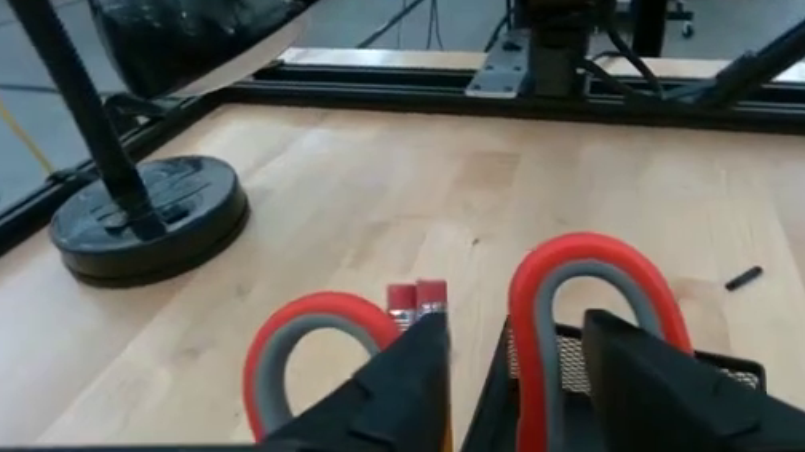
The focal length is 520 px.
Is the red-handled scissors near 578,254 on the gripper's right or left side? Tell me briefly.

To center on the red-handled scissors near 578,254, the arm must translate right.

